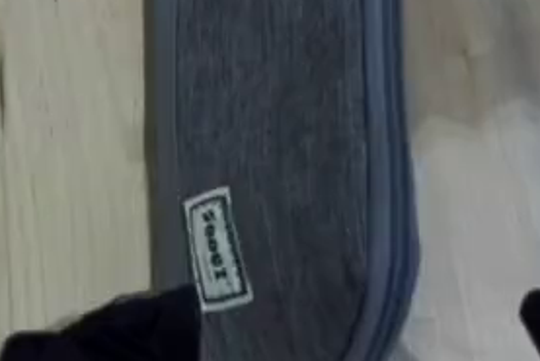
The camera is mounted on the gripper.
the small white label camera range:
22.5 cm.
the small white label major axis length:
3.8 cm.
